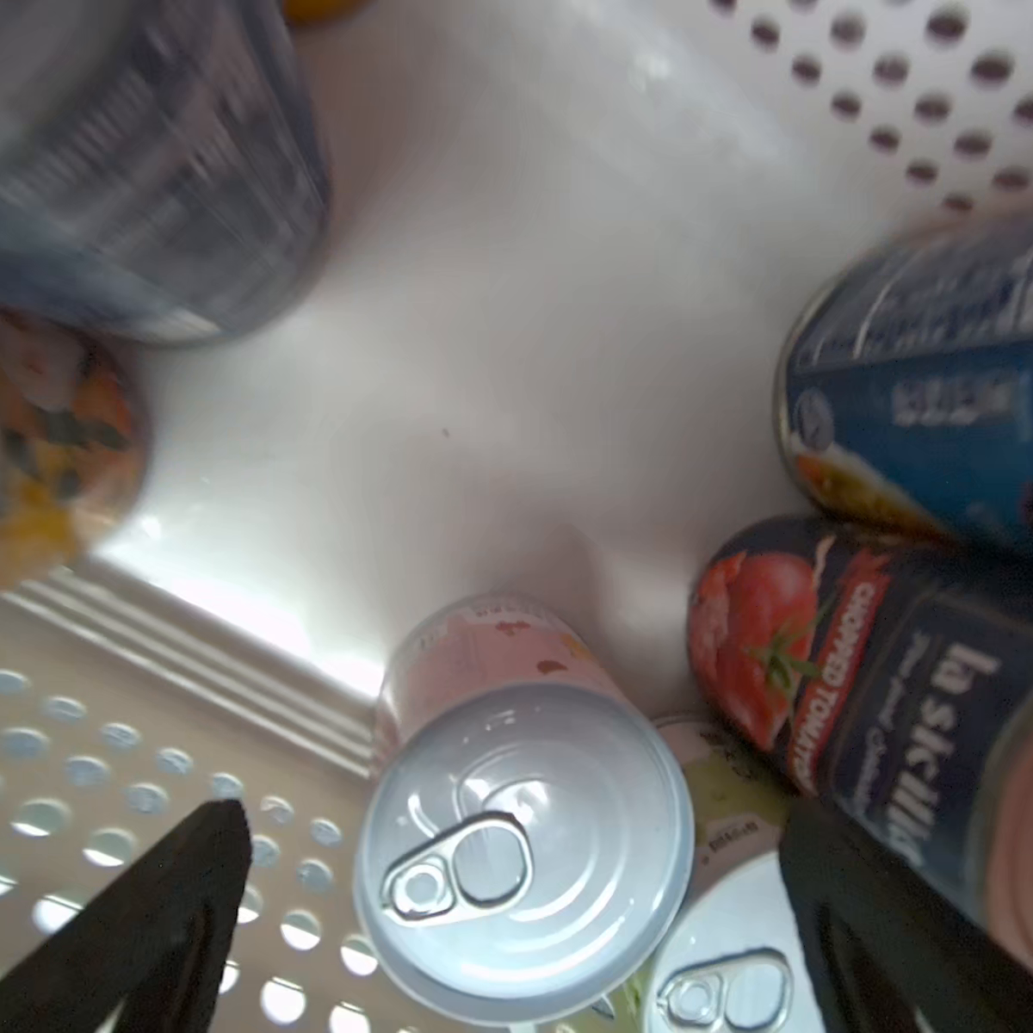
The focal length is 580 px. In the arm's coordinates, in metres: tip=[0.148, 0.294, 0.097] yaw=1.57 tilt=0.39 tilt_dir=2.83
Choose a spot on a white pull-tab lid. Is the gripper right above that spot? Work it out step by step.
White pull-tab lid: pixel (525, 848)
Going straight down, the gripper lands at: (494, 756)
Gap right in the image ≈ 0.007 m
Gap up in the image ≈ -0.018 m
Image right, in the arm's axes = (cos(yaw), sin(yaw)) = (cos(1.57), sin(1.57)) = (0.001, 1.000)
Image up, in the arm's axes = (-sin(yaw), cos(yaw)) = (-1.000, 0.001)
Move = gap right · image right + gap up · image up = 0.007 · (0.001, 1.000) + (-0.018) · (-1.000, 0.001) = (0.018, 0.007) m
Target = tip + move = (0.148, 0.294) + (0.018, 0.007) = (0.166, 0.301) m
Length of the move = √(0.018² + 0.007²) = 0.019 m
Lined up (within 0.02 m)? 0.019 < 0.02, so yes
